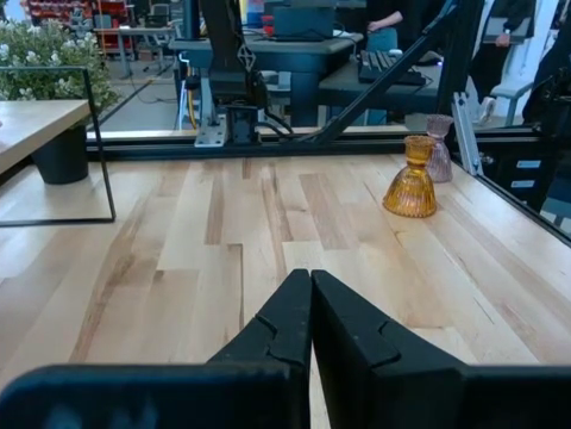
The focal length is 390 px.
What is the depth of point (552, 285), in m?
0.366
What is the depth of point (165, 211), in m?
0.499
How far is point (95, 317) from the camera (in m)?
0.330
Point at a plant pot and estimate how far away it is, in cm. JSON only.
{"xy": [60, 159], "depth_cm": 55.4}
